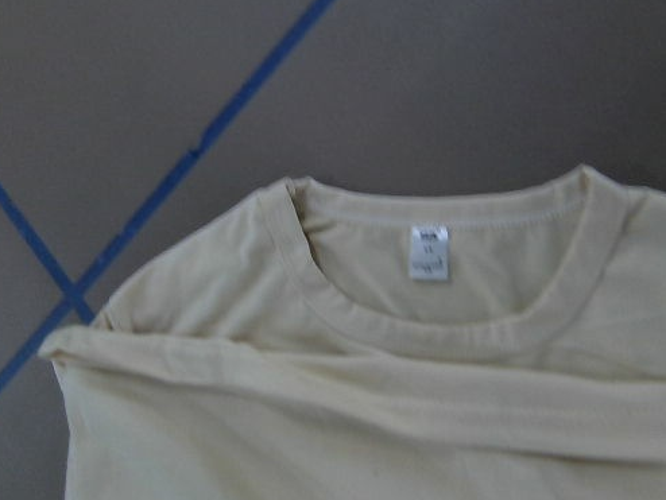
Guess how far point <101, 388> is from the lens.
A. 1.190 m B. 0.685 m C. 0.394 m D. 0.227 m
C. 0.394 m
Of the two, point <295, 322> and point <550, 433>, which is closest to the camera?
A. point <295, 322> B. point <550, 433>
B. point <550, 433>
Looking at this photo, what's the depth of point <99, 170>?
A. 0.656 m B. 0.412 m
B. 0.412 m
how much further is point <219, 229> than point <565, 324> from the cam
A. 0.026 m B. 0.043 m C. 0.073 m
C. 0.073 m
Point <565, 324> to point <550, 433>, how far?
A. 0.027 m B. 0.053 m
B. 0.053 m
How far away does point <461, 148> sit from the point where this was shot?
A. 0.163 m B. 0.645 m C. 1.284 m D. 0.325 m
D. 0.325 m
Roughly how far is point <295, 322> from point <461, 148> in the actual scene?
A. 0.133 m B. 0.078 m
A. 0.133 m
